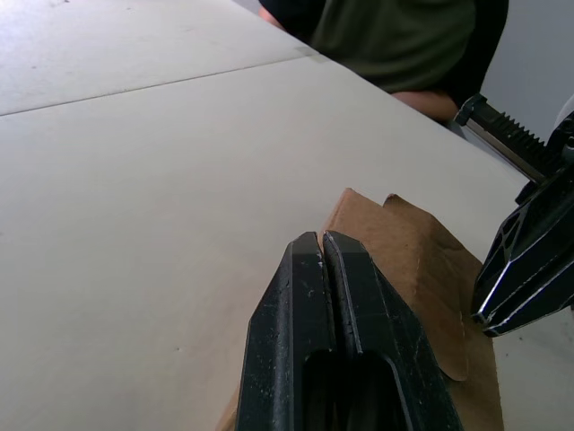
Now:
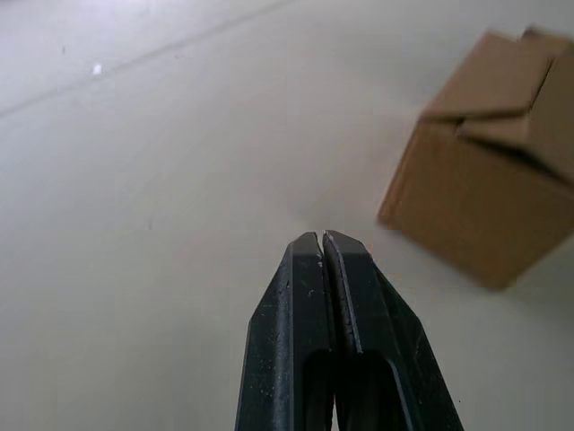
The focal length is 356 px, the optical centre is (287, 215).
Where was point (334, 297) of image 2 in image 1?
on the gripper
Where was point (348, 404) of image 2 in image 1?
on the gripper
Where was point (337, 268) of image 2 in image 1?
on the gripper
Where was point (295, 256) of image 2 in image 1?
on the gripper
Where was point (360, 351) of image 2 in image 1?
on the gripper
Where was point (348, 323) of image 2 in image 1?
on the gripper
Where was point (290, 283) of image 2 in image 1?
on the gripper
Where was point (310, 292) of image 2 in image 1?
on the gripper
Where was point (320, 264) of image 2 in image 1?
on the gripper
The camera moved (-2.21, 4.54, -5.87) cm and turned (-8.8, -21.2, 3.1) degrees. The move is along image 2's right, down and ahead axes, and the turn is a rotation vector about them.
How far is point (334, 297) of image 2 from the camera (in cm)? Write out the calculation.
Same point in image 1: it moves with the camera, so can't triangulate
Depth by eye ~ 6.8 cm
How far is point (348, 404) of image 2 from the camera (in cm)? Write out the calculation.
Same point in image 1: it moves with the camera, so can't triangulate
Depth by eye ~ 6.2 cm
